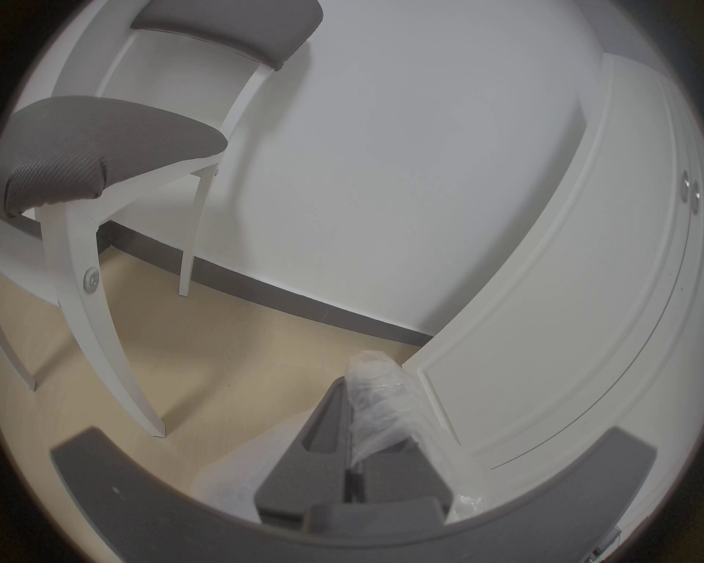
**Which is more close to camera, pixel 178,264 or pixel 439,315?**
pixel 178,264

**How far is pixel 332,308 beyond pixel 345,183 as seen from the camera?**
0.243m

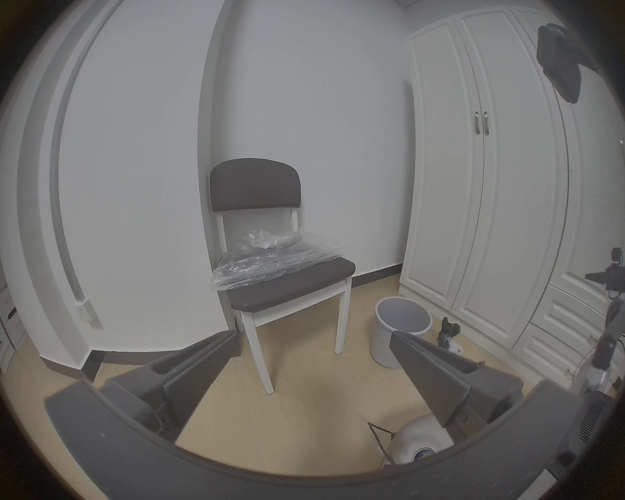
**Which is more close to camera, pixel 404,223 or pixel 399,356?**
pixel 399,356

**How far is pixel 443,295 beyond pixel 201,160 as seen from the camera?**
0.343m

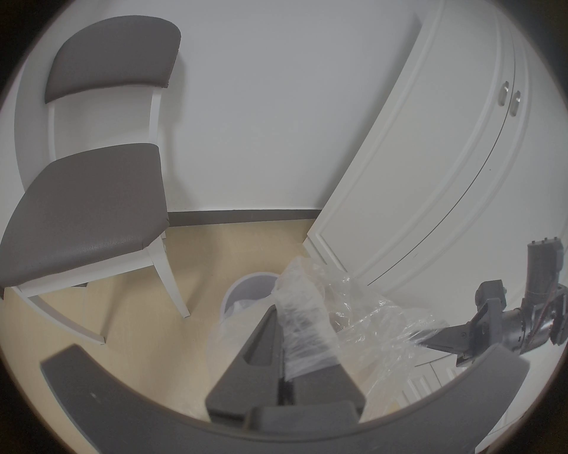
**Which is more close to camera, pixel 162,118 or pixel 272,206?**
pixel 162,118

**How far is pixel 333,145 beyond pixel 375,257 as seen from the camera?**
0.211m

